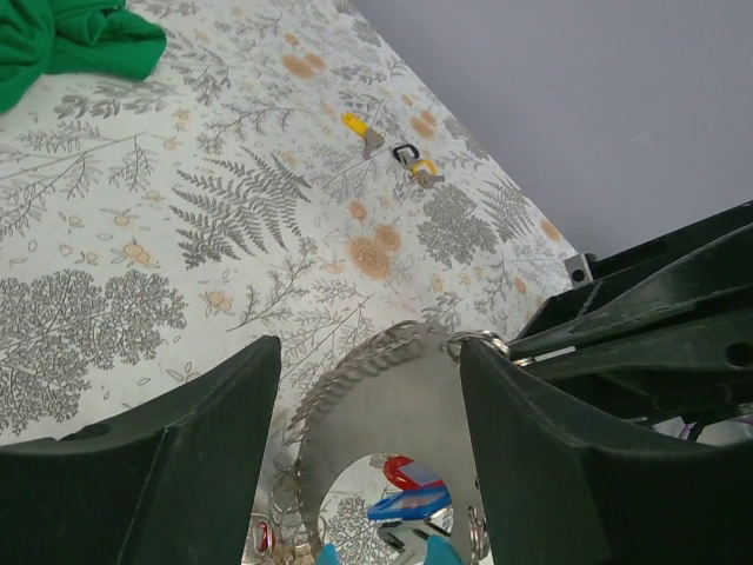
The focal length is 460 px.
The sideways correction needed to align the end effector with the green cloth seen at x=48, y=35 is 0.225 m left.
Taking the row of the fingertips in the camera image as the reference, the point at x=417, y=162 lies above it.
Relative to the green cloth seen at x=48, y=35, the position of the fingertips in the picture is lower.
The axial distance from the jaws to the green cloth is 0.256 m.
